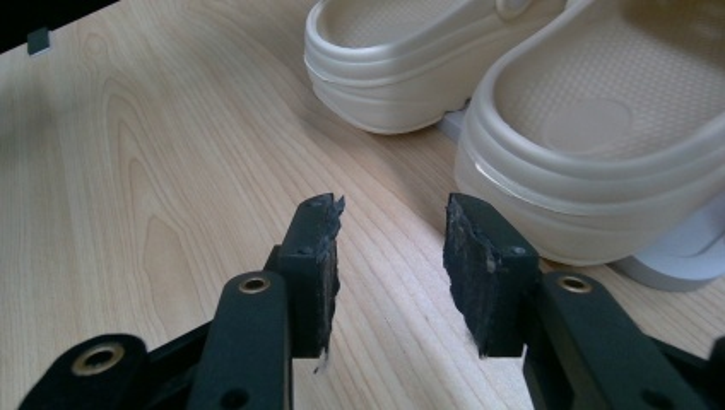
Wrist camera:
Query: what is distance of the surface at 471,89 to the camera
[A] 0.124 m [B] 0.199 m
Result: B
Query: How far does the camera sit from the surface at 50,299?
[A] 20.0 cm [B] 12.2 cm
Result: A
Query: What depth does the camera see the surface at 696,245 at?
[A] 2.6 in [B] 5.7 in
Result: B
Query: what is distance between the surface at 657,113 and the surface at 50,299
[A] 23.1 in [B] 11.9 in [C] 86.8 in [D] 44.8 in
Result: B
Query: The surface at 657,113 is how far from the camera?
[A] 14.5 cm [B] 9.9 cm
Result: A
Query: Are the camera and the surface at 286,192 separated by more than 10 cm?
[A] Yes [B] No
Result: A
